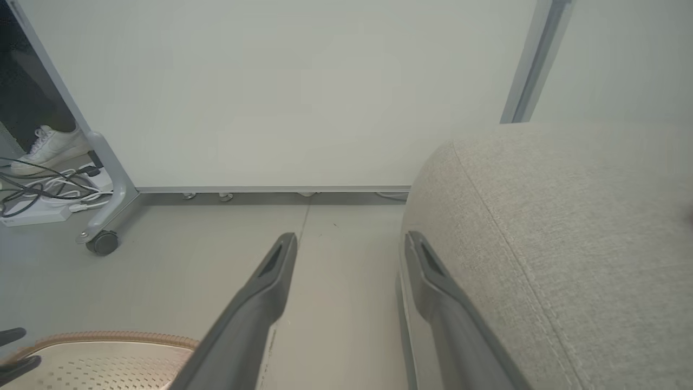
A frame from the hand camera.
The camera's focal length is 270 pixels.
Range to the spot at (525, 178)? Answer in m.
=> 0.228 metres
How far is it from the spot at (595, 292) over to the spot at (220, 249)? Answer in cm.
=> 65.7 centimetres
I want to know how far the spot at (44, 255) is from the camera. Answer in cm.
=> 62.0 centimetres
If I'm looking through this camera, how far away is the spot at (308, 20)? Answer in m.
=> 0.477 metres
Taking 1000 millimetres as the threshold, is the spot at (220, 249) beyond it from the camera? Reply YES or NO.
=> NO
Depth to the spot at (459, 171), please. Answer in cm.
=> 28.0 centimetres
